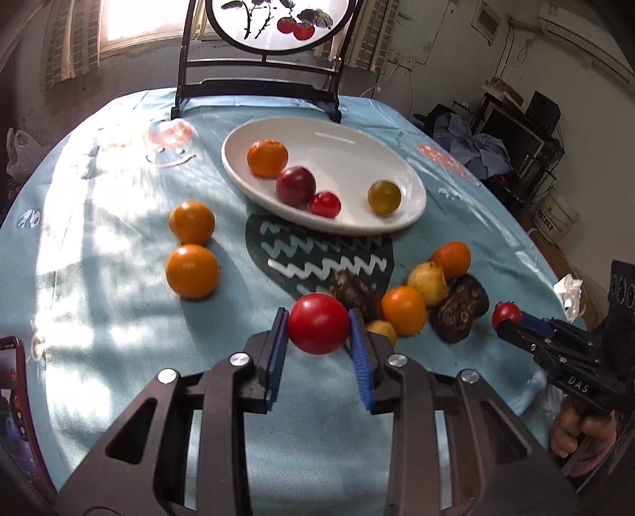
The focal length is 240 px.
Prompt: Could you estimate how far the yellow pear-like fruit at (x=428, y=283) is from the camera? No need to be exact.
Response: 188 mm

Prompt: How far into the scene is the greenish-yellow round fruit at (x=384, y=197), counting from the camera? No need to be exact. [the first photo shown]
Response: 248 mm

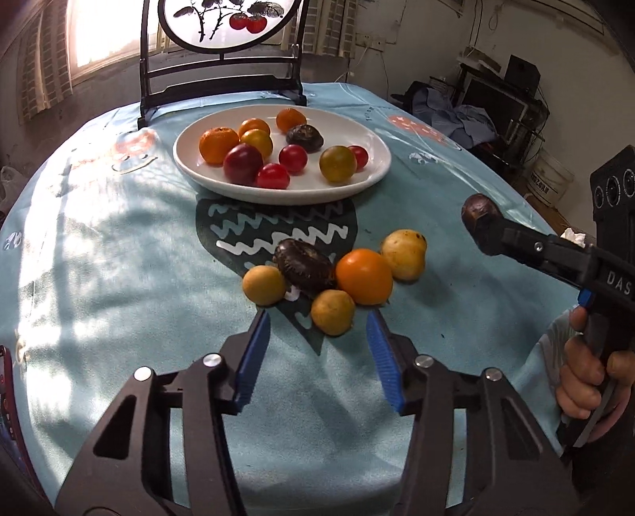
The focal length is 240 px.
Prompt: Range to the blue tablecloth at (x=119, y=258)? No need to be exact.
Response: 154 mm

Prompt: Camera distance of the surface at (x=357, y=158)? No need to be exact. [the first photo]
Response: 354 mm

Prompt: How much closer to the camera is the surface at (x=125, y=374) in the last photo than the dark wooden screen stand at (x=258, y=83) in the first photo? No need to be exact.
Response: 323 mm

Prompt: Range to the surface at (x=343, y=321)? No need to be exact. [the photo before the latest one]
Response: 109 mm

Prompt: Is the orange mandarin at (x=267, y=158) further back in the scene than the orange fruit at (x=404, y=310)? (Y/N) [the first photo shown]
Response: Y

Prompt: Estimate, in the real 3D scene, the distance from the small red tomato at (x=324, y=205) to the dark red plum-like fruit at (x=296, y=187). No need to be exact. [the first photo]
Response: 32 mm

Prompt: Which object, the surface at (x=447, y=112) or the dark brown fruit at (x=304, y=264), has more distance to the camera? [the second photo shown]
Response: The surface at (x=447, y=112)

